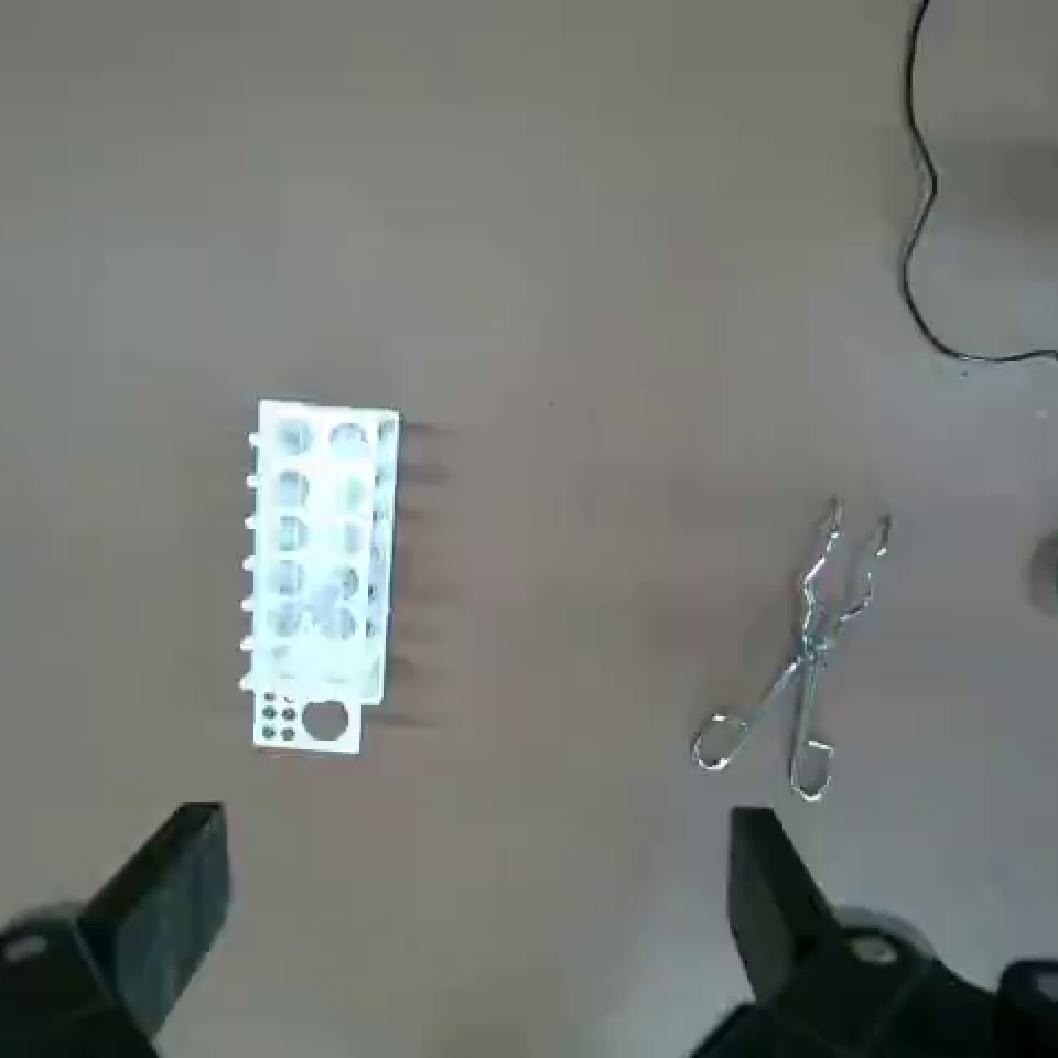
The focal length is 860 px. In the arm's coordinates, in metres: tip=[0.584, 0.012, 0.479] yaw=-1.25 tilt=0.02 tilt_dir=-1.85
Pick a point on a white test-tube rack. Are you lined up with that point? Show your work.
White test-tube rack: at (322, 576)
Where the gripper would land: (517, 518)
Error right in the picture ≈ -0.122 m
Error up in the picture ≈ -0.025 m
Picture right, in the arm's axes = (cos(yaw), sin(yaw)) = (cos(-1.25), sin(-1.25)) = (0.315, -0.949)
Picture up, in the arm's axes = (-sin(yaw), cos(yaw)) = (0.949, 0.315)
Move = error right × picture right + error up × picture up = -0.122 × (0.315, -0.949) + (-0.025) × (0.949, 0.315) = (-0.062, 0.108) m
Goal = tip + move = (0.584, 0.012) + (-0.062, 0.108) = (0.522, 0.120) m
Length of the move = √((-0.062)² + 0.108²) = 0.125 m
Lined up (within 0.02 m)? 0.125 ≥ 0.02, so no
